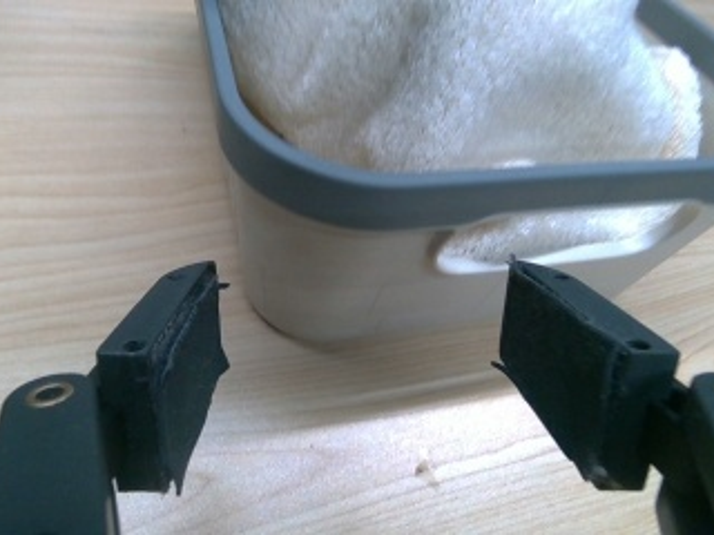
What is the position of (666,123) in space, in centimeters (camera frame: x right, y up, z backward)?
(10.5, 4.9, -17.5)

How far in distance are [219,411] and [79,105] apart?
0.173 meters

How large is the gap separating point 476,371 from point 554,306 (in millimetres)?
104

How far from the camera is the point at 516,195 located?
119 millimetres

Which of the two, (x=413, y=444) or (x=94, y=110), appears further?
(x=94, y=110)

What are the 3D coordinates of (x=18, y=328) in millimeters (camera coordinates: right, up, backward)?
(-116, -21, -155)

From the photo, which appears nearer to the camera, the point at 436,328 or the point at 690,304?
the point at 436,328

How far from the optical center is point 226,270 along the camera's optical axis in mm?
189

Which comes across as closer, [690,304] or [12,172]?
[12,172]

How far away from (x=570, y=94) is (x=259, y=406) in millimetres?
132

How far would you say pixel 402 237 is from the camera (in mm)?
126

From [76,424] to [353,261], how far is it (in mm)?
85

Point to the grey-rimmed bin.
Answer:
[462,186]

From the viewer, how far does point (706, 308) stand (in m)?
0.234

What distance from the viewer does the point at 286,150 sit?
4.15 inches

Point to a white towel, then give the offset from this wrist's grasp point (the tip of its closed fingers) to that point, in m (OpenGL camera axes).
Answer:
(462,76), offset (0.027, 0.055, -0.012)

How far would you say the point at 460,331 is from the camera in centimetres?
19.5

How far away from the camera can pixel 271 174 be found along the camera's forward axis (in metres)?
0.109

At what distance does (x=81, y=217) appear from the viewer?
0.617ft
